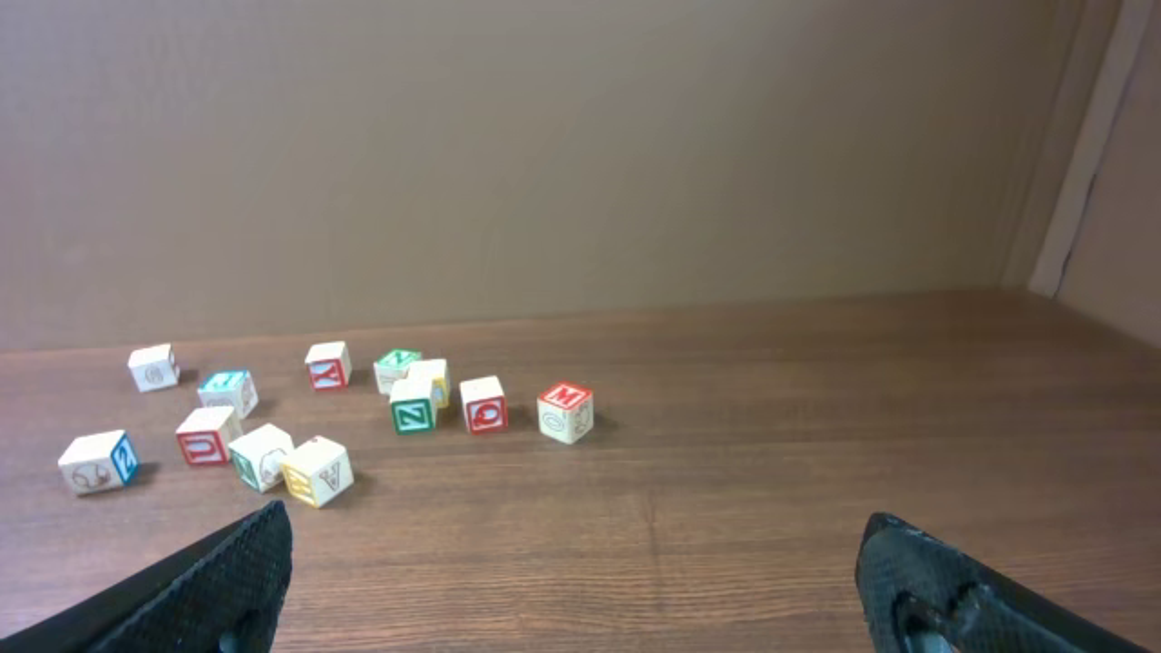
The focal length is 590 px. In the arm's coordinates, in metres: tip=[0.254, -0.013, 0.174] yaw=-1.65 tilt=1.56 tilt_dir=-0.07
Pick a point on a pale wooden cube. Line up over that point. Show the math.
Pale wooden cube: pixel (98, 461)
Going straight down, the gripper lands: below the image
Error right in the image ≈ -0.329 m
Error up in the image ≈ 0.240 m
Image right, in the arm's axes = (cos(yaw), sin(yaw)) = (cos(-1.65), sin(-1.65)) = (-0.079, -0.997)
Image up, in the arm's axes = (-sin(yaw), cos(yaw)) = (0.997, -0.079)
Move = error right × image right + error up × image up = -0.329 × (-0.079, -0.997) + 0.240 × (0.997, -0.079) = (0.265, 0.309) m
New position = tip + move = (0.254, -0.013) + (0.265, 0.309) = (0.519, 0.296) m
Distance to move = √(0.265² + 0.309²) = 0.407 m
Lined up to begin with (within 0.02 m)? 0.407 ≥ 0.02, so no
